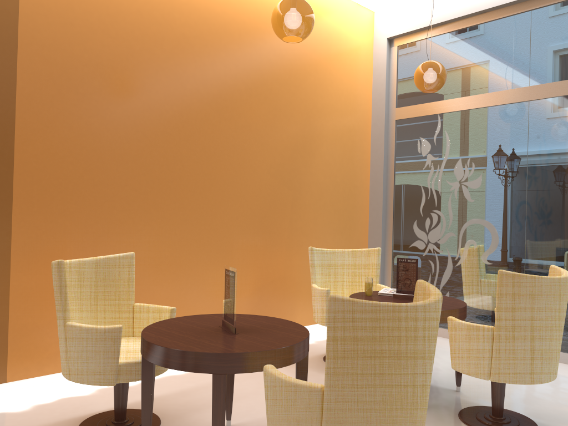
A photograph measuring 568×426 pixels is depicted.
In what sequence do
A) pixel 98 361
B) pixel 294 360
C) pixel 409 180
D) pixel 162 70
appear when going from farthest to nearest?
1. pixel 409 180
2. pixel 162 70
3. pixel 98 361
4. pixel 294 360

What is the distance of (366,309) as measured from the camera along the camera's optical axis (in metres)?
1.71

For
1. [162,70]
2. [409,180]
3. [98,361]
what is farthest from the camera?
[409,180]

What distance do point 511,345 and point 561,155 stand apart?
256cm

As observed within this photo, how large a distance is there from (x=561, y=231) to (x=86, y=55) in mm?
4403

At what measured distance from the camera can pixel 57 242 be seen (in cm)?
358

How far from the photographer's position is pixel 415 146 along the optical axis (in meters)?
5.77

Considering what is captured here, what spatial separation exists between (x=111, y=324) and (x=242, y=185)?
1954 millimetres

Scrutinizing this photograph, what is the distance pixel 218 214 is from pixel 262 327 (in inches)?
79.6

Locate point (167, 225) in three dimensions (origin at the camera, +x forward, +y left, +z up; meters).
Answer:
(4.19, 0.99, -0.11)

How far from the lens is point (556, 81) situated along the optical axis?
4.67 metres

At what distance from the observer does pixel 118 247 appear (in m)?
3.89

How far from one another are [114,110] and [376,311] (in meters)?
2.94

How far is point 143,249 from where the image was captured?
4043 millimetres

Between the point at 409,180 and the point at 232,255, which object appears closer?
the point at 232,255

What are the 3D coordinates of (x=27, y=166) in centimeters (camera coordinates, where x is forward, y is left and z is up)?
(343, 179, 32)

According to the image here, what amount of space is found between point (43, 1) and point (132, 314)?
229 cm

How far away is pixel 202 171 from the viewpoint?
4.42 metres

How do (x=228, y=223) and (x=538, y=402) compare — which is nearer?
(x=538, y=402)

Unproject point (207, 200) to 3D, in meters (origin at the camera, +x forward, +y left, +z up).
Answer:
(4.47, 0.69, 0.11)

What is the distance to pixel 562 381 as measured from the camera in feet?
13.3

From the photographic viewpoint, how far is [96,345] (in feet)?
8.61

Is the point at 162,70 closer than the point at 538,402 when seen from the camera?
No
